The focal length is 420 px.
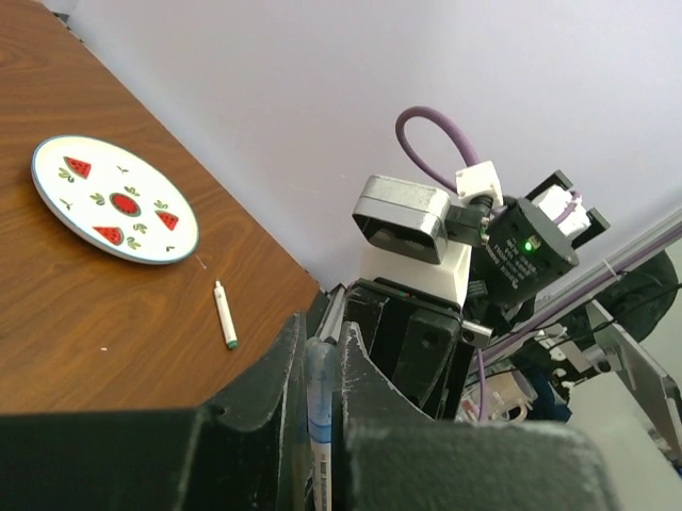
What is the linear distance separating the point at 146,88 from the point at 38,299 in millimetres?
593

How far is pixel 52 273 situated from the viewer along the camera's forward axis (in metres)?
0.399

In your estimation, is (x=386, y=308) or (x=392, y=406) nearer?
(x=392, y=406)

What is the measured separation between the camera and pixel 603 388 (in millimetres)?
2103

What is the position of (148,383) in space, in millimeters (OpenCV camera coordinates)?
(-193, 121, 400)

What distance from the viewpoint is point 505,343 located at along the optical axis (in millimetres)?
820

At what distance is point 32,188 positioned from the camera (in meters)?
0.446

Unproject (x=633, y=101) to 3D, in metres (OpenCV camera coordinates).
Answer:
(0.465, -0.256, 0.668)

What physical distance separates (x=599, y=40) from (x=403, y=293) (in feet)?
2.215

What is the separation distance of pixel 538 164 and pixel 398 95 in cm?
27.7

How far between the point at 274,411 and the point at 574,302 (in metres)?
0.823

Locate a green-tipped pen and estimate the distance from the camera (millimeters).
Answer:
[224,315], 536 millimeters

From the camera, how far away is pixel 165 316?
471 millimetres

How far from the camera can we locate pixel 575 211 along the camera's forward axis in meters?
0.473

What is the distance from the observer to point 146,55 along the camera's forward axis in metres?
0.795

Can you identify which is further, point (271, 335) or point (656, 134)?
point (656, 134)

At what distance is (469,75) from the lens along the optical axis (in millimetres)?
702

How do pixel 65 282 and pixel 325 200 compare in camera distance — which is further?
pixel 325 200
